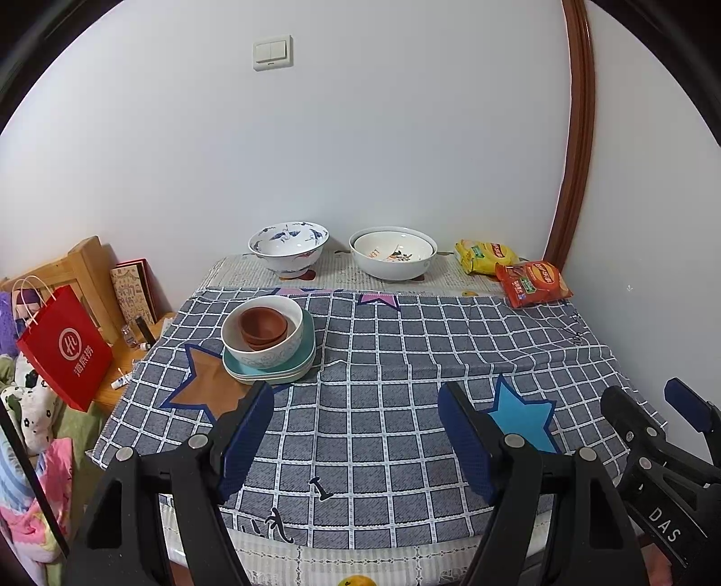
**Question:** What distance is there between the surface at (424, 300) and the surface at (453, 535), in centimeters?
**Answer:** 41.1 cm

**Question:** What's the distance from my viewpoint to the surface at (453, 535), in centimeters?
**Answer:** 21.0 cm

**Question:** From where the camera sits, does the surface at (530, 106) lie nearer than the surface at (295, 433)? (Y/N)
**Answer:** N

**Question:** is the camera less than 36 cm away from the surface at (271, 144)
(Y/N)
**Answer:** N

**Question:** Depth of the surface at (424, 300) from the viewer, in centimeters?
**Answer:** 52.7 cm

